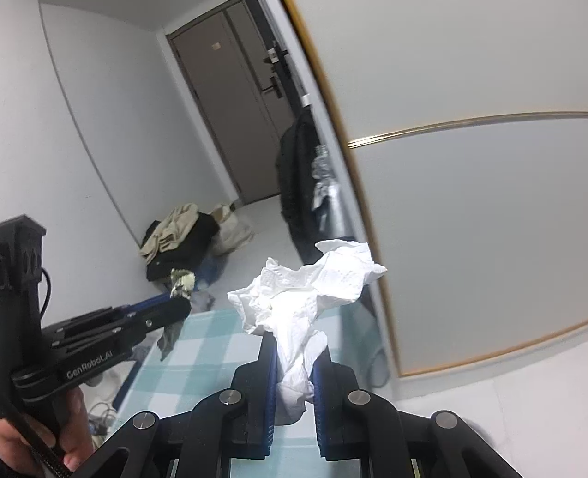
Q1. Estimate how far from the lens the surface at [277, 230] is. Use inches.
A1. 76.6 in

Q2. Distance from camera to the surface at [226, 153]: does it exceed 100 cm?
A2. Yes

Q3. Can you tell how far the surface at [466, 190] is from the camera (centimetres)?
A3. 36.9 cm

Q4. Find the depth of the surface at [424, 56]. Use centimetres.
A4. 28.7 cm

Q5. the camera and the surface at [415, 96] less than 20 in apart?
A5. Yes

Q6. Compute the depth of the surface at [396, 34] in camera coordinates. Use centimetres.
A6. 28.0 cm

